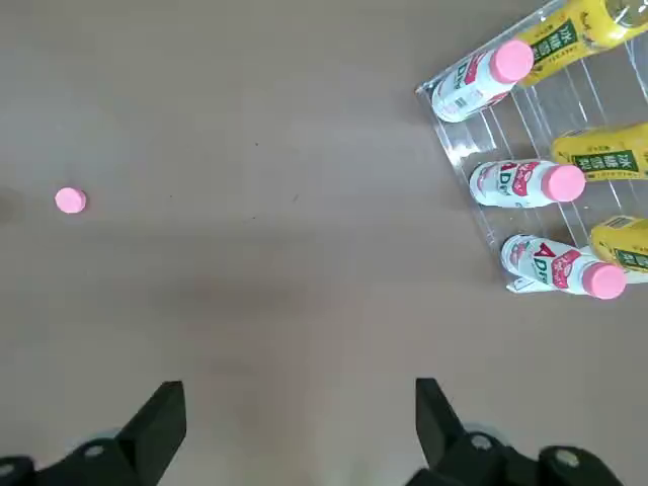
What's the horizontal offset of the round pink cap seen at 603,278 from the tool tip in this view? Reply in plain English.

0.313 m right, more or less.

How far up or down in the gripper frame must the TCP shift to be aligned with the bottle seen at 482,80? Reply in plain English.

That's 0.202 m up, gripper frame.

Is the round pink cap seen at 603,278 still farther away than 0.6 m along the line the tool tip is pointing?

no

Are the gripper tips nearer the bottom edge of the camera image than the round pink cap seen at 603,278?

Yes.

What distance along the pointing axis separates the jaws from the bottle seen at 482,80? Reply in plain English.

Still 0.296 m.

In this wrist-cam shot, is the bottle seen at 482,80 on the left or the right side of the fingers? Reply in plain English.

It's right for the bottle seen at 482,80.

